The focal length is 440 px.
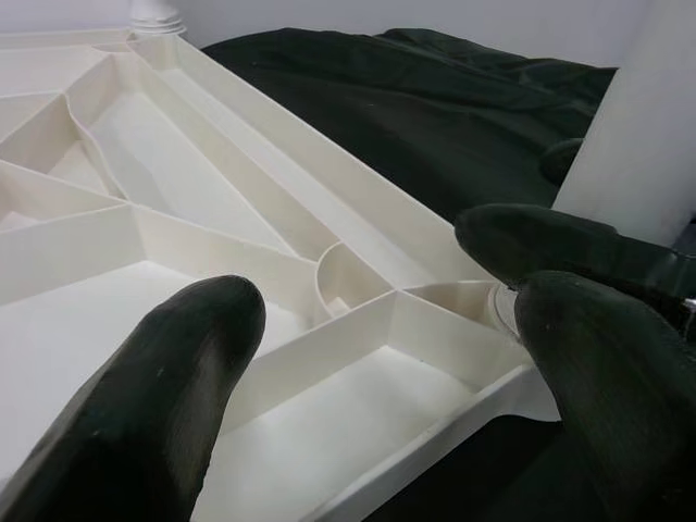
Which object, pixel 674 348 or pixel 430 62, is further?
pixel 430 62

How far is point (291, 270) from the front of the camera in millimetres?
174

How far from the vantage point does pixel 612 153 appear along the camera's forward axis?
126 mm

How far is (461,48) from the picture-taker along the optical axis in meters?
0.536

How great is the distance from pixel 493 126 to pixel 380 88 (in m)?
0.124

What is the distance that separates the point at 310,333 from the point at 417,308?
0.043 m

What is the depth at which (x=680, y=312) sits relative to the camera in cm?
12.0

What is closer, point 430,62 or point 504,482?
point 504,482

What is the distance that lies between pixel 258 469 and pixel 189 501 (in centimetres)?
7.4

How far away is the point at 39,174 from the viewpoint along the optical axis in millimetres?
184

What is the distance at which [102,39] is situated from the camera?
1.185 ft

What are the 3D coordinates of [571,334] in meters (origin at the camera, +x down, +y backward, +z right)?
(0.014, -0.080, 0.040)

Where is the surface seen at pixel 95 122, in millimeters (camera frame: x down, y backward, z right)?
(-89, -289, -167)

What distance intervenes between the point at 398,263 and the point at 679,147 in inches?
4.86

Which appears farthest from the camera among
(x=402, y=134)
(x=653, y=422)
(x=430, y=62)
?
(x=430, y=62)

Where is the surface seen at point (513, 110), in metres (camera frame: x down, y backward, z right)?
(-0.130, -0.388, 0.143)

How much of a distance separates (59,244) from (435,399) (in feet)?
0.507

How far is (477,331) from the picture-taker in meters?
0.155

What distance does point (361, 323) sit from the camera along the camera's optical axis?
0.162m

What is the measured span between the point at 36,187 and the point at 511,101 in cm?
37.0

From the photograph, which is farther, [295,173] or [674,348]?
[295,173]

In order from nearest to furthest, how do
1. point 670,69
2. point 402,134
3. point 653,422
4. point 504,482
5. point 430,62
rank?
point 653,422, point 670,69, point 504,482, point 402,134, point 430,62

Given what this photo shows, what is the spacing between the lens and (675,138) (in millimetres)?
114
